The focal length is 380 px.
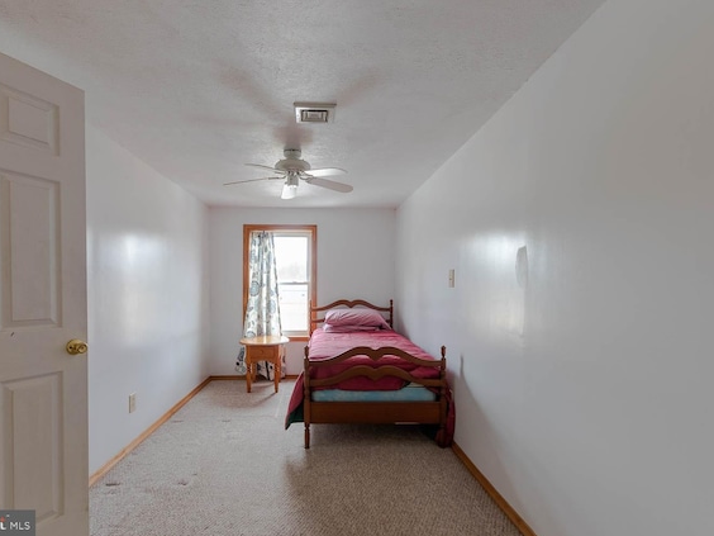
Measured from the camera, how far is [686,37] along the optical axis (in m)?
1.03

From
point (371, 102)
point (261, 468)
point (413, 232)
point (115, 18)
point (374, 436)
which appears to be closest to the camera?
point (115, 18)

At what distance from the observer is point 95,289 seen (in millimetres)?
2369

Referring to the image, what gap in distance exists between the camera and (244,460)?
2621mm

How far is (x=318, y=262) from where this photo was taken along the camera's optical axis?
499 centimetres

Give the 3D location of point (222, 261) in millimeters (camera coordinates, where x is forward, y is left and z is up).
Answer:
(4896, 1767, 83)

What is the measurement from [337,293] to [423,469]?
2.78m

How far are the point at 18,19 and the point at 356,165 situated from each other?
7.03 ft

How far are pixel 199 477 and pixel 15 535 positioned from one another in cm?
109

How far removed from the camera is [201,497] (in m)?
2.17

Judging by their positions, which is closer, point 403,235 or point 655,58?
point 655,58

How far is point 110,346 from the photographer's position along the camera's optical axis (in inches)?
99.5

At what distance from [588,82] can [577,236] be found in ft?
1.88

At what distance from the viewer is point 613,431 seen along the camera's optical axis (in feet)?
4.17

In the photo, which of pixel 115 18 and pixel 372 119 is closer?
pixel 115 18

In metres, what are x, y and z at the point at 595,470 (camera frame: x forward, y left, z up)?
(1.34, -0.84, -0.72)

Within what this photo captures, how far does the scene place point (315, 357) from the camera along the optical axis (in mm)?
2962

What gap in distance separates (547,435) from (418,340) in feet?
7.47

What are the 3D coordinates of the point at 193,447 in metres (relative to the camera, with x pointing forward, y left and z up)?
(2.82, 1.24, -1.35)

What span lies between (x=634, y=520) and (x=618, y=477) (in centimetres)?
12

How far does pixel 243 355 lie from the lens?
15.7ft

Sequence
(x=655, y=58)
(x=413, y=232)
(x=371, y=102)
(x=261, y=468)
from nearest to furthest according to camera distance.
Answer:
1. (x=655, y=58)
2. (x=371, y=102)
3. (x=261, y=468)
4. (x=413, y=232)

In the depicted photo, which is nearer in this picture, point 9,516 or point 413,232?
point 9,516
